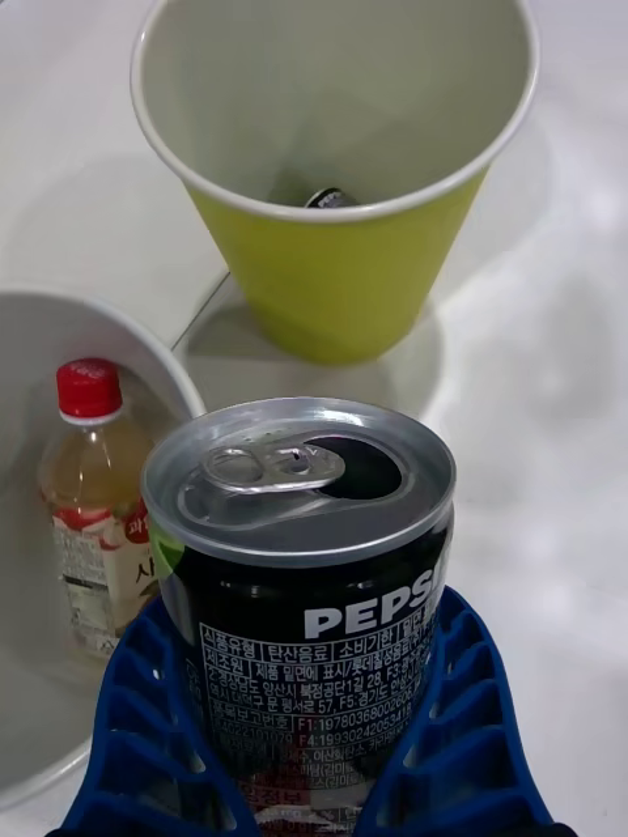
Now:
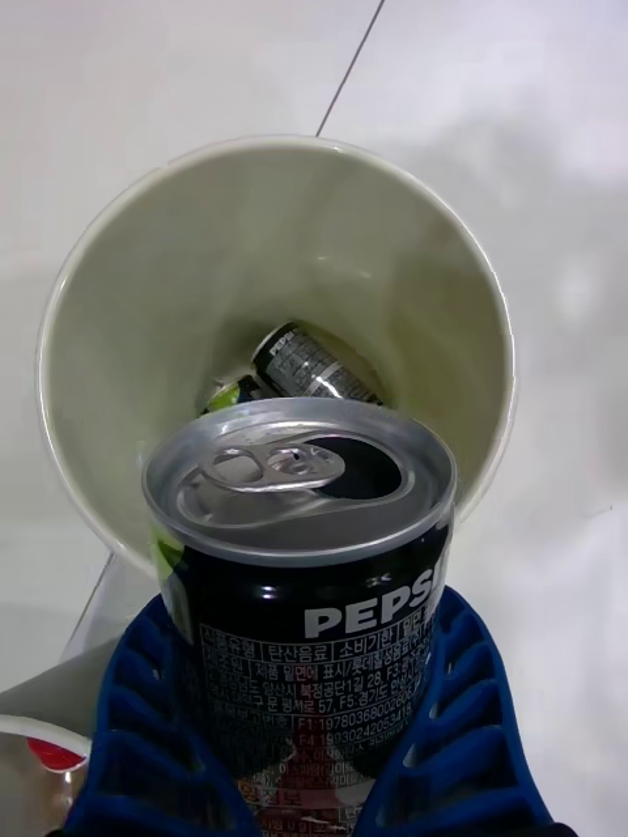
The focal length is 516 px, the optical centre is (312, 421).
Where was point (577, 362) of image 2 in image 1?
[604, 263]
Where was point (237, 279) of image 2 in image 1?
[300, 110]
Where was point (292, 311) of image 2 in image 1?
[342, 173]
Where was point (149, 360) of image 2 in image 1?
[217, 154]
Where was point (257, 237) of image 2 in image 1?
[323, 52]
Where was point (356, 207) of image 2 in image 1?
[410, 4]
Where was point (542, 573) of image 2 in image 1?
[562, 446]
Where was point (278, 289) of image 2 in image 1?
[333, 138]
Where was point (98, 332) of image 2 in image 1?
[185, 71]
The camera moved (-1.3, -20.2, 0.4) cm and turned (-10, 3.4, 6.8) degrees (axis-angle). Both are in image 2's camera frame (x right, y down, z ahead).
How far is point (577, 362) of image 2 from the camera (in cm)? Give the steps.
Same point in image 1: (604, 263)
Lens distortion: small
Corrected for the turn = (604, 263) rotated by (10, -3.4, -6.8) degrees = (559, 130)
Parallax in y = 130 − 362 = -232 px
Pixels from centre = 130 − 421 = -291 px
Depth = (focal length × move down − pixels from centre × move ahead) ÷ parallax = (516 × (-20.2) − (-291) × 0.4) ÷ (-232) = (-10423.2 − (-116.4)) ÷ (-232) = -10306.8 ÷ (-232) = 44.4 cm
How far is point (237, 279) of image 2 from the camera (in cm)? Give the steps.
Same point in image 1: (300, 110)
Lens distortion: small
Corrected for the turn = (300, 110) rotated by (10, -3.4, -6.8) degrees = (218, -25)
Parallax in y = -25 − 279 = -304 px
Pixels from centre = -25 − 421 = -446 px
Depth = (focal length × move down − pixels from centre × move ahead) ÷ parallax = (516 × (-20.2) − (-446) × 0.4) ÷ (-304) = (-10423.2 − (-178.4)) ÷ (-304) = -10244.8 ÷ (-304) = 33.7 cm
